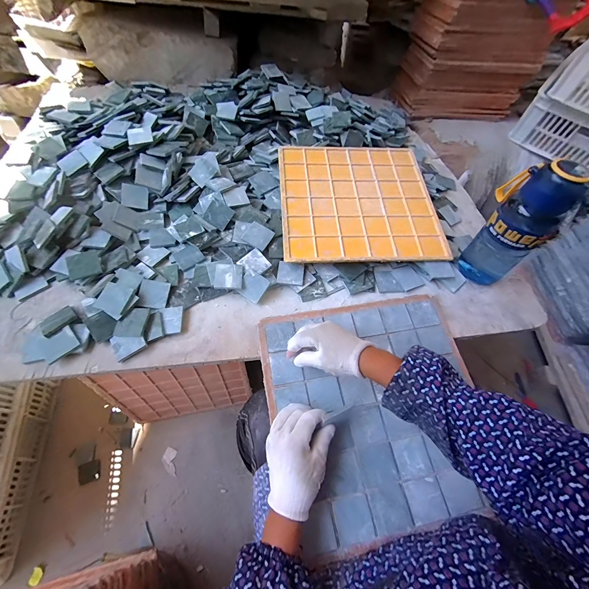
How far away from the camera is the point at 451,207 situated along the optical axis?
2.223 ft

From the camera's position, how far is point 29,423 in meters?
0.72

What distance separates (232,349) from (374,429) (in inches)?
10.03

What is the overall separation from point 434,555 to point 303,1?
3.942 feet

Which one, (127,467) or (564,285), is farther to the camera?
(564,285)

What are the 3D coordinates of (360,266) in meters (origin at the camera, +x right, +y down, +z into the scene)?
(0.129, -0.055, 0.541)

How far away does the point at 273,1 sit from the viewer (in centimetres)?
79.4

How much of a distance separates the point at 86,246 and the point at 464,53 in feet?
3.92

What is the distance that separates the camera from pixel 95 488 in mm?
742

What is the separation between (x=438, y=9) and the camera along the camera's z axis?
836mm

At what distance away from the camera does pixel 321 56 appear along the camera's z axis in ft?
3.23

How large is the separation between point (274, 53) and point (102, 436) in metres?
1.37

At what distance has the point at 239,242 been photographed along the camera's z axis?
0.54m

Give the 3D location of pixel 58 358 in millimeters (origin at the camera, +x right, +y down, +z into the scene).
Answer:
(-363, 98, 426)

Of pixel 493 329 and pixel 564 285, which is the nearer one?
pixel 493 329

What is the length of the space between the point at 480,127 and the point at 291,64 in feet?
2.38

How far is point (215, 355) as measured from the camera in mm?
463

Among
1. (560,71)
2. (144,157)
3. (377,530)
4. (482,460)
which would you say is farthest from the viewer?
(560,71)

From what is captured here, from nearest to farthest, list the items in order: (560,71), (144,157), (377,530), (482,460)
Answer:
(482,460)
(377,530)
(144,157)
(560,71)

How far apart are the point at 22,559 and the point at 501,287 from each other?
1237 mm

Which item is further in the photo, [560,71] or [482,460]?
[560,71]

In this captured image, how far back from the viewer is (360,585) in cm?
31.4

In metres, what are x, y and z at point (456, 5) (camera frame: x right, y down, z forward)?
(0.438, -0.782, 0.749)
